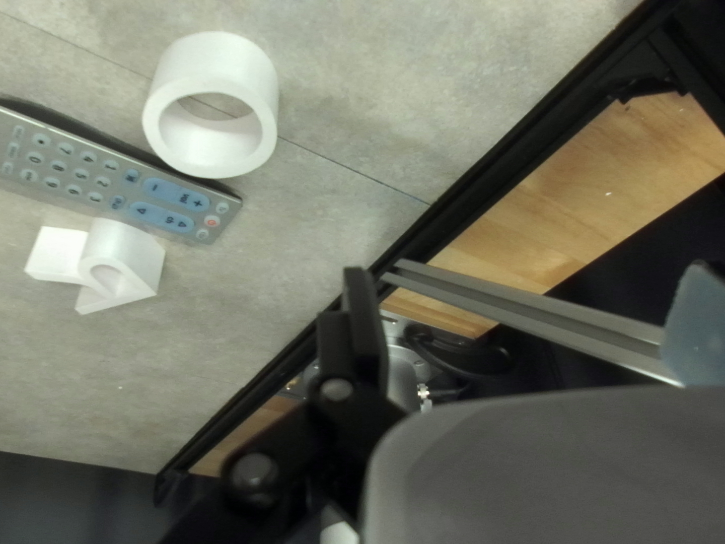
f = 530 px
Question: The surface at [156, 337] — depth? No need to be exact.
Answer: Approx. 19 inches

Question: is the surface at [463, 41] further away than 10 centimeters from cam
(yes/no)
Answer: Yes

